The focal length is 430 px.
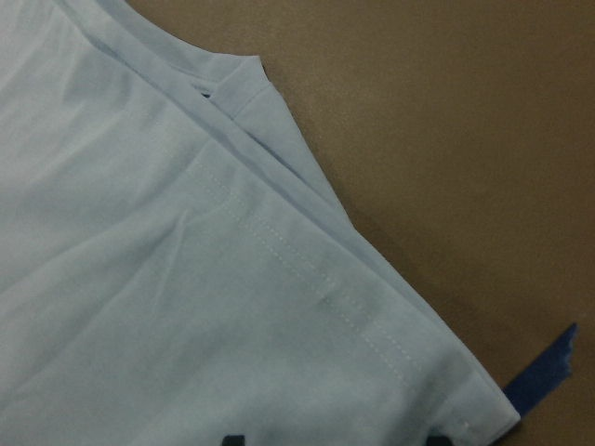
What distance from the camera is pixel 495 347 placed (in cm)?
15.0

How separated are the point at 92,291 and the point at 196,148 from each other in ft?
0.270

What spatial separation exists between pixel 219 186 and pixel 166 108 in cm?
5.6

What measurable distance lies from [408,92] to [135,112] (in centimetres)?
13.8

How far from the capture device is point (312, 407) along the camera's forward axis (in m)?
0.159

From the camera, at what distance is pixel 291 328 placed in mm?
170

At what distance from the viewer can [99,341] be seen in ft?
0.626

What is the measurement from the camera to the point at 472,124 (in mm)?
176

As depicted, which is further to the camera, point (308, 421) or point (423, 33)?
point (423, 33)

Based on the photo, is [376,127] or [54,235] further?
[54,235]

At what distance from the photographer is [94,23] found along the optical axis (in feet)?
0.824

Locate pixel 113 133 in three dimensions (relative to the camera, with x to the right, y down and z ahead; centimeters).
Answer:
(-9.6, -4.6, 22.3)

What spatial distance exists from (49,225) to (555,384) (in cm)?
23.0

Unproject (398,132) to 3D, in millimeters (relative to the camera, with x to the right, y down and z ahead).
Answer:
(43, -38, 183)

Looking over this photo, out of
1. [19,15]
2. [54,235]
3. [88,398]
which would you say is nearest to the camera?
[88,398]

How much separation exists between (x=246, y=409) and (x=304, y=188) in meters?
0.092

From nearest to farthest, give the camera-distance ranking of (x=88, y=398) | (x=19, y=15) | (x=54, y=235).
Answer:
(x=88, y=398) → (x=54, y=235) → (x=19, y=15)

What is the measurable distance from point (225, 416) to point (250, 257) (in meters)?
0.063

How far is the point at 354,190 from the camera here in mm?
182

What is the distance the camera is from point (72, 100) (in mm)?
238

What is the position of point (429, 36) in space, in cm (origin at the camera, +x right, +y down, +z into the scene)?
(5.8, -8.3, 19.3)

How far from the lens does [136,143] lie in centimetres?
21.8

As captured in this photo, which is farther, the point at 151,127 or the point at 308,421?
the point at 151,127
